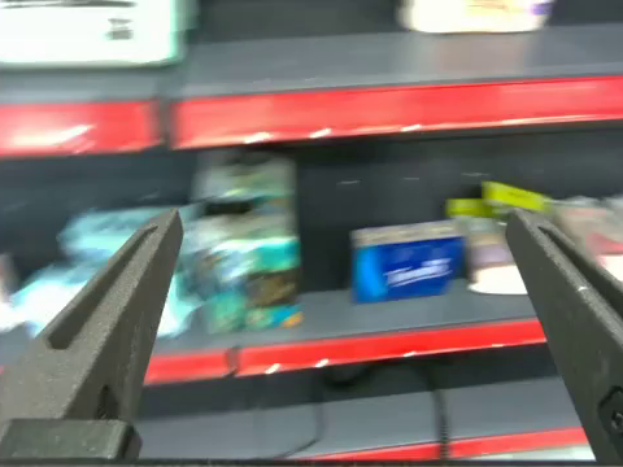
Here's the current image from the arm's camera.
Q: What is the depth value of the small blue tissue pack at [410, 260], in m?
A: 0.651
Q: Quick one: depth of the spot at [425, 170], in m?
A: 0.814
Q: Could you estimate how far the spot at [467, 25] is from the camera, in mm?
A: 487
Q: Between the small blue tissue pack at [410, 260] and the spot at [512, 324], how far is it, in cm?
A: 20.5
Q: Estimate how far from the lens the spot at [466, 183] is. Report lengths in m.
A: 0.844
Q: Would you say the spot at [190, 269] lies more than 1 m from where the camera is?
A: no
